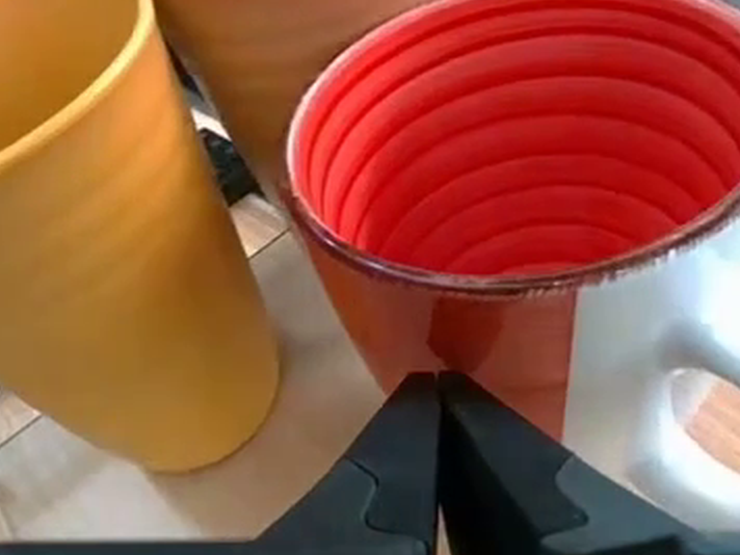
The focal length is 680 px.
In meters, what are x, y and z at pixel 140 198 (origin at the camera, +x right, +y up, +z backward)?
(-0.047, 0.016, -0.139)

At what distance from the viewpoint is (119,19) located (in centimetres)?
15.4

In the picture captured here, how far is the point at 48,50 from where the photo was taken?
166mm

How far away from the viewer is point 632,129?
0.143 metres

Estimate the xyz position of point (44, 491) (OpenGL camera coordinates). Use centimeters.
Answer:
(-10.6, -7.0, -21.8)

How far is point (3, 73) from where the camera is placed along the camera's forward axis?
0.168 metres

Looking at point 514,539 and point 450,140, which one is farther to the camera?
point 450,140

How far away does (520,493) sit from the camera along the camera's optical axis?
6.6 centimetres

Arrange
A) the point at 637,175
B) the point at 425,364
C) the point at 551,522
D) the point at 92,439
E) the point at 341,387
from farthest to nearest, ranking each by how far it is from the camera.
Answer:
the point at 341,387
the point at 92,439
the point at 637,175
the point at 425,364
the point at 551,522

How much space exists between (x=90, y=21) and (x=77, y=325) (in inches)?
2.85

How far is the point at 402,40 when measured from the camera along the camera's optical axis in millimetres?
142

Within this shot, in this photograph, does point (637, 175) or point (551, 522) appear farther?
point (637, 175)

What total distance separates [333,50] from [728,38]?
79mm

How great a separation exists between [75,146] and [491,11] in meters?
0.087

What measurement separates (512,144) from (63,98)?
112mm

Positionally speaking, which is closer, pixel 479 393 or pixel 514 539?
pixel 514 539

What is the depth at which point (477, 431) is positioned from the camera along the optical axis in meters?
0.080

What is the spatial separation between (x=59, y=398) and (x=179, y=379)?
0.029 metres

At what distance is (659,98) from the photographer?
0.135 m

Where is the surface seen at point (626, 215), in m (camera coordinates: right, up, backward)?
(0.060, 0.015, -0.157)

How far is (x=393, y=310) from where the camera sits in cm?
10.6

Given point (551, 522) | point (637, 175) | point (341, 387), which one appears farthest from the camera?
point (341, 387)

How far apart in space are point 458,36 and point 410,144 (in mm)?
25
